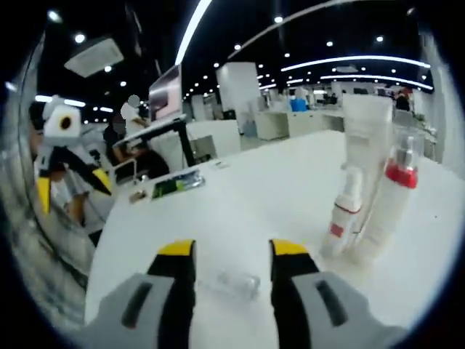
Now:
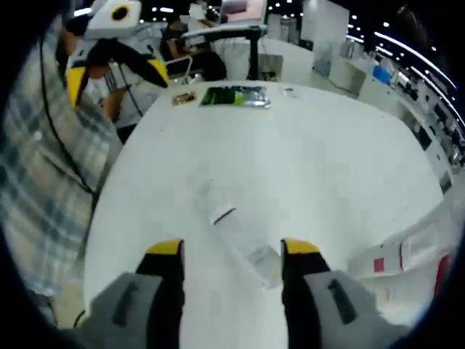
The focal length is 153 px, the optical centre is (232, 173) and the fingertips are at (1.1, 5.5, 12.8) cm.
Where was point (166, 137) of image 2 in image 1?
[130, 231]
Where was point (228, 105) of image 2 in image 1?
[173, 192]
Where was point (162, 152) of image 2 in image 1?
[132, 241]
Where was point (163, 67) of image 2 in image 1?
[111, 173]
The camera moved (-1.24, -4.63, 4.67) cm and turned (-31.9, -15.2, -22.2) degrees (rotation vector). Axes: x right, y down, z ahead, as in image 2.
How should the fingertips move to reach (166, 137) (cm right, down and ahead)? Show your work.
In image 1: (130, 231)
Lens distortion: too large to triangulate
Depth ≈ 24.4 cm
Right of the camera ≈ -11.7 cm
Down from the camera ≈ -6.4 cm
Offset = (right, down, depth) − fingertips = (-11.7, -6.4, 24.4) − (1.1, 5.5, 12.8) = (-12.8, -11.9, 11.6) cm
Between the fingers? no
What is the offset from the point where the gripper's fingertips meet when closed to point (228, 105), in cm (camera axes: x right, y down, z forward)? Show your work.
In image 1: (173, 192)
Lens distortion: too large to triangulate
Depth ≈ 30.1 cm
Right of the camera ≈ -0.9 cm
Down from the camera ≈ -14.5 cm
Offset = (right, down, depth) − fingertips = (-0.9, -14.5, 30.1) − (1.1, 5.5, 12.8) = (-2.0, -20.0, 17.3) cm
Between the fingers? no
